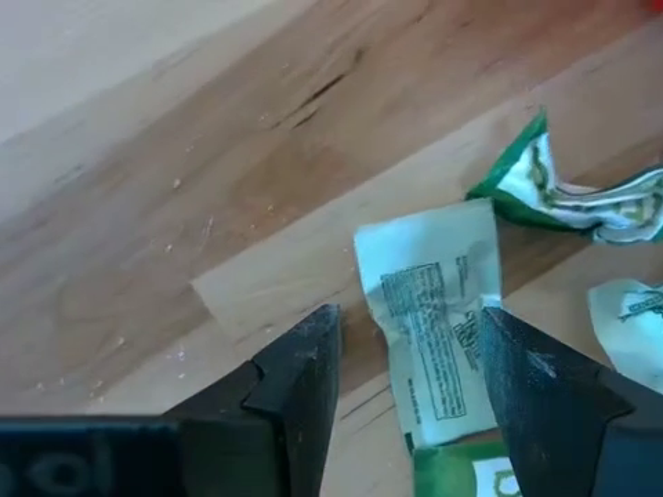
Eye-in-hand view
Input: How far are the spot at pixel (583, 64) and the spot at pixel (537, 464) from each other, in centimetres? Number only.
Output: 9.5
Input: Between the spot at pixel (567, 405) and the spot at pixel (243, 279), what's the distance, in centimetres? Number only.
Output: 7.2
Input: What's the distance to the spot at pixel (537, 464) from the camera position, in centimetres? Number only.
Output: 7.7
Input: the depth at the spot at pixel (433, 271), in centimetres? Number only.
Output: 10.4
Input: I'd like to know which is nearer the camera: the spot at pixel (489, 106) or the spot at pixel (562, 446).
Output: spot at pixel (562, 446)
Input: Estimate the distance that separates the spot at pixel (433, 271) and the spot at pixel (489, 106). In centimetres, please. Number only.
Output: 4.3
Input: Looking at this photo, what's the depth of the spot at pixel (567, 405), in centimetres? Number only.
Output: 6.6
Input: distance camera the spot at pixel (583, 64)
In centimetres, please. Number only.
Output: 10.7
